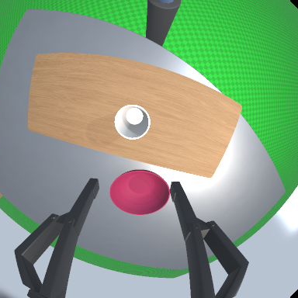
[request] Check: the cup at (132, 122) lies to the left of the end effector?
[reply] Yes.
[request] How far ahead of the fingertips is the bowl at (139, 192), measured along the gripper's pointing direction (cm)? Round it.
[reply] Approx. 22 cm.
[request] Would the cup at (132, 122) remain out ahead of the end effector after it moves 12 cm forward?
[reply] Yes.
